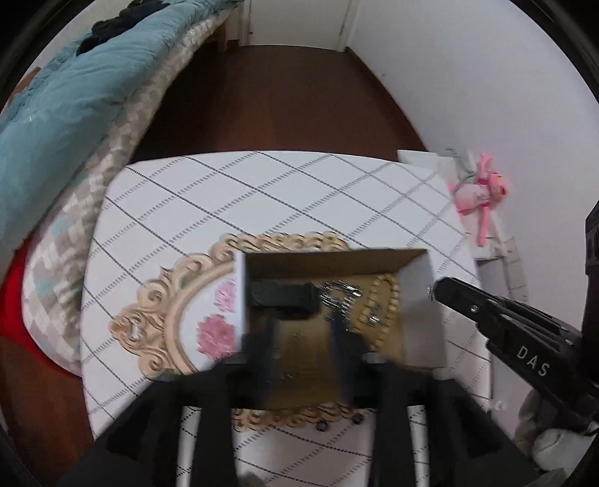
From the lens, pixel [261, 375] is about 8.0 cm away.
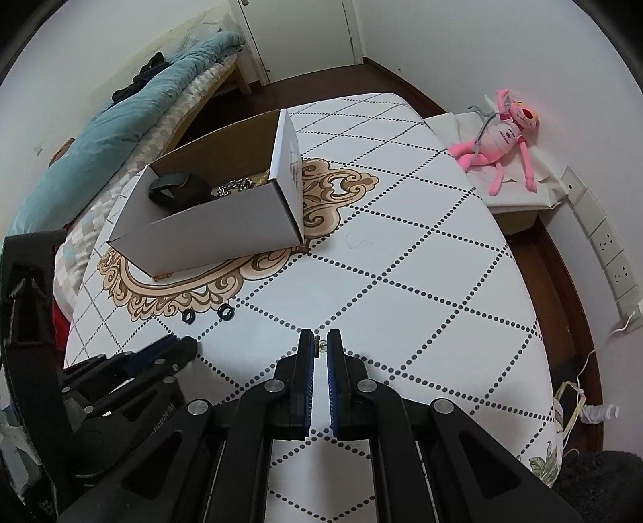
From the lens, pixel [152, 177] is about 22.9 cm away.
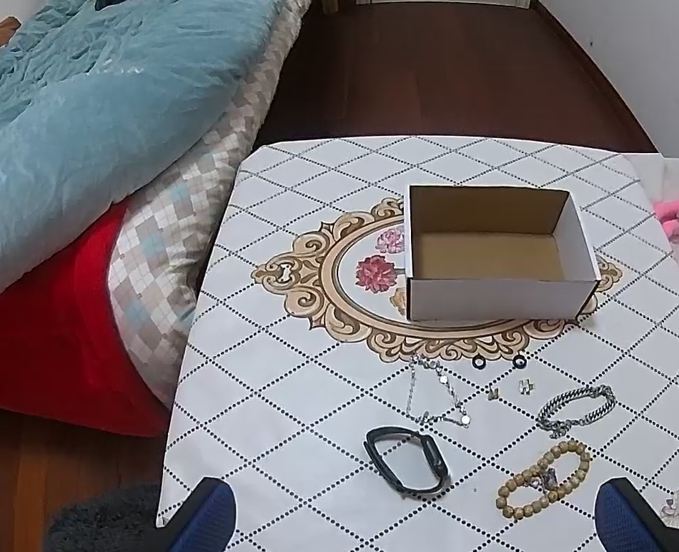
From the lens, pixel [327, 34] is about 183.8 cm away.
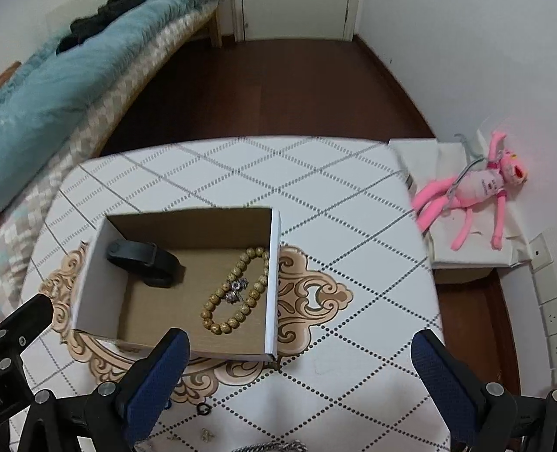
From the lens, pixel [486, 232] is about 56.4 cm away.
